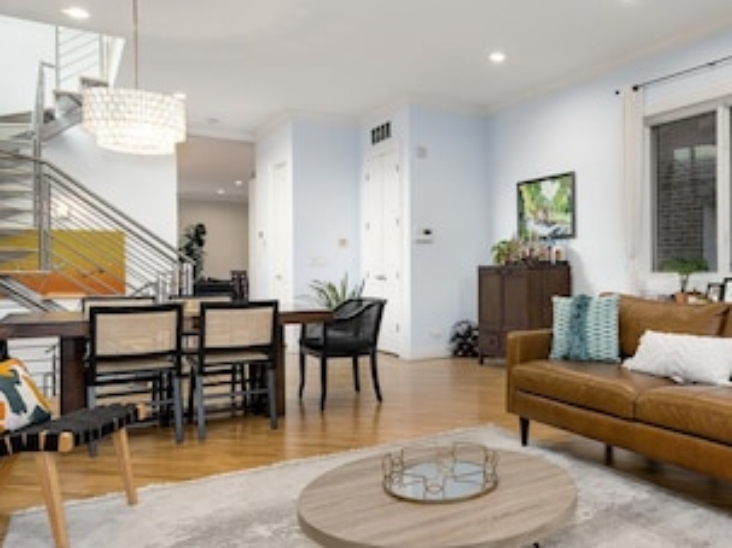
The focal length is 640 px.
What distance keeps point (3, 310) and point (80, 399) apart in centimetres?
310

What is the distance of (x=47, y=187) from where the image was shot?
7333 mm

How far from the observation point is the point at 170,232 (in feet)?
28.6

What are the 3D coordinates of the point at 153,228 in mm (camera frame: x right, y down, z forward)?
(-2434, -565, 8636)

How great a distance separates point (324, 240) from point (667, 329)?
553 cm

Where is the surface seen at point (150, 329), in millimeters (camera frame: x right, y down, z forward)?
(-1206, 329, 4237)

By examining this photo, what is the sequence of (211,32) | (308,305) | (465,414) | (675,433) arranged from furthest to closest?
(308,305)
(211,32)
(465,414)
(675,433)

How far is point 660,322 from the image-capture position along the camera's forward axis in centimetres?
347

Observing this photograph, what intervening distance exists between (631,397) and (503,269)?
11.9ft

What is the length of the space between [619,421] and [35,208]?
6593 mm

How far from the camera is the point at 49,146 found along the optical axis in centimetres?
820

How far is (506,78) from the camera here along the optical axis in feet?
21.2

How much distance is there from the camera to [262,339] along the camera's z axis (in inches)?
179

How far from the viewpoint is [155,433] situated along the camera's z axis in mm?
4629

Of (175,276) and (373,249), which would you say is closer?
(175,276)

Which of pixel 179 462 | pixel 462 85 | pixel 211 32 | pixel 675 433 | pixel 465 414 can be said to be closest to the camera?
pixel 675 433

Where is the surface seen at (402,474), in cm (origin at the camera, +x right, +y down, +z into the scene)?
(14, 69, 223)

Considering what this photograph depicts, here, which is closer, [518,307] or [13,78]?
[518,307]

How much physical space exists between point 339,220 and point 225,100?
1.90m

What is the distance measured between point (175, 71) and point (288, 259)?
258 centimetres

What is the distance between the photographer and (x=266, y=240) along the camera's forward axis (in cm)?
940

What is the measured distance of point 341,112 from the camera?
323 inches

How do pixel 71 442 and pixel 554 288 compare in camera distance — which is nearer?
pixel 71 442
